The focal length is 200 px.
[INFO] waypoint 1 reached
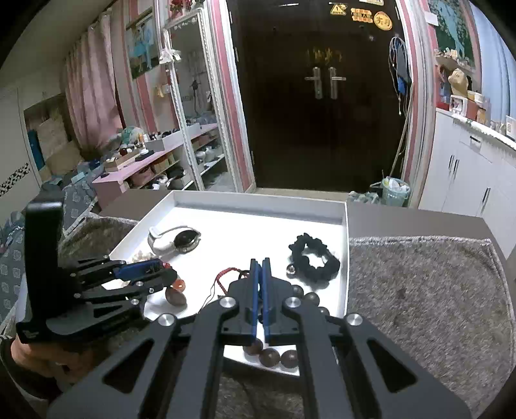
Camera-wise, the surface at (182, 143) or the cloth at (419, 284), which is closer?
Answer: The cloth at (419, 284)
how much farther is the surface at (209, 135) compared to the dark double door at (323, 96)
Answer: 2.4ft
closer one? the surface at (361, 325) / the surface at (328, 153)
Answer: The surface at (361, 325)
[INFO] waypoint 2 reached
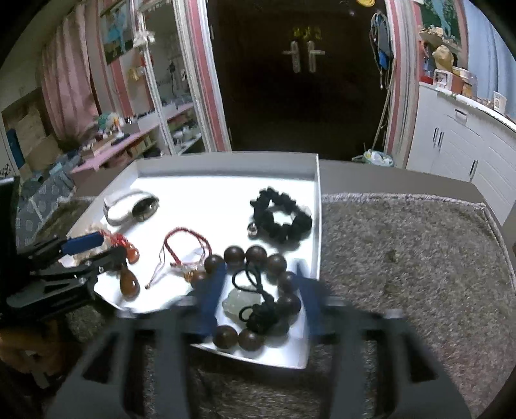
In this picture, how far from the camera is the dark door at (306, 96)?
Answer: 4.5ft
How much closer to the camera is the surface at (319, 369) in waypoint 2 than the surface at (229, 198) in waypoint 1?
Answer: 0.8ft
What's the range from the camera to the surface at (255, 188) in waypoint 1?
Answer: 6.6ft
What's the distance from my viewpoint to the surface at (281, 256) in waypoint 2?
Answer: 0.5ft
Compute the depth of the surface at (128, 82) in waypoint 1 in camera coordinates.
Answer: 4.4ft
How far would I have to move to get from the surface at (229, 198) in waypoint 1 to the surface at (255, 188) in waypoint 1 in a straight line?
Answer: 5.5ft
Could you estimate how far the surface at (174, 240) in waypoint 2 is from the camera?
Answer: 0.7ft
